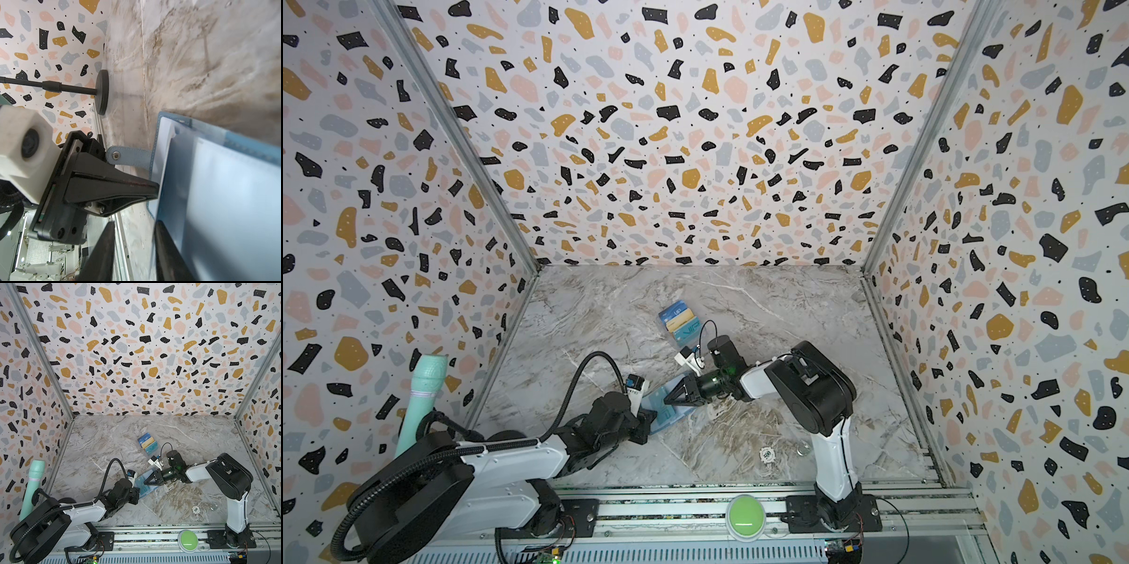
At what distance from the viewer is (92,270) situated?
60 mm

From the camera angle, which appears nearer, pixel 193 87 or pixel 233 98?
pixel 233 98

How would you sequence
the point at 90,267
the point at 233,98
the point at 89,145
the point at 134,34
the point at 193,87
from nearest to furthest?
the point at 90,267
the point at 233,98
the point at 193,87
the point at 89,145
the point at 134,34

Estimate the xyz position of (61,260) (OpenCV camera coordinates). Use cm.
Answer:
(-42.6, 60.4, 83.5)

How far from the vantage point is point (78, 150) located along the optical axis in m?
0.174

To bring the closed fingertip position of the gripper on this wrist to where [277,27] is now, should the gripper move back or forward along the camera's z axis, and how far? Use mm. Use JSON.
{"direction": "back", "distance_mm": 22}

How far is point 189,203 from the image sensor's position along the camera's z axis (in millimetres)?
114

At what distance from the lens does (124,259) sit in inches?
9.80

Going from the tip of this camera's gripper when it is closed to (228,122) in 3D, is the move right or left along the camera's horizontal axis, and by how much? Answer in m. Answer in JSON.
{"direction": "right", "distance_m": 0.055}

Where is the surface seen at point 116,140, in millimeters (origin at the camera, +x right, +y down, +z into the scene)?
(-48, 0, 308)

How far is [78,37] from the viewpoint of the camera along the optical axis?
479 mm

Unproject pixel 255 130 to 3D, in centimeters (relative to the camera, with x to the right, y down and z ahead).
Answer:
(5.6, -0.4, 8.0)

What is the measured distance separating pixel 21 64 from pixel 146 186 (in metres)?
0.577

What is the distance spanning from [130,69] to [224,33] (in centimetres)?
17.0

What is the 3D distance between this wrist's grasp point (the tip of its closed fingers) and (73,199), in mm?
63

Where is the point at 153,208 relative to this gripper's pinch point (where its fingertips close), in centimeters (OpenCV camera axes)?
(1.7, 1.5, 6.8)

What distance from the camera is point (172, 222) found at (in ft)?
0.429

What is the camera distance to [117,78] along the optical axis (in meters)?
0.314

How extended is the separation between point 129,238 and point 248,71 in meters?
0.234

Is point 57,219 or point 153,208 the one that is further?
point 153,208

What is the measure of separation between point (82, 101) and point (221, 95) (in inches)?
23.58

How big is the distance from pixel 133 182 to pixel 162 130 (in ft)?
0.172

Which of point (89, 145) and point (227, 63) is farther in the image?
point (89, 145)

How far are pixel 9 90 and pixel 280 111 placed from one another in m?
0.693

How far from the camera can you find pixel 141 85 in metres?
0.208

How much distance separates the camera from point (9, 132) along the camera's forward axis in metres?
0.082

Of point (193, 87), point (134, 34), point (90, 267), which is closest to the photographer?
point (90, 267)
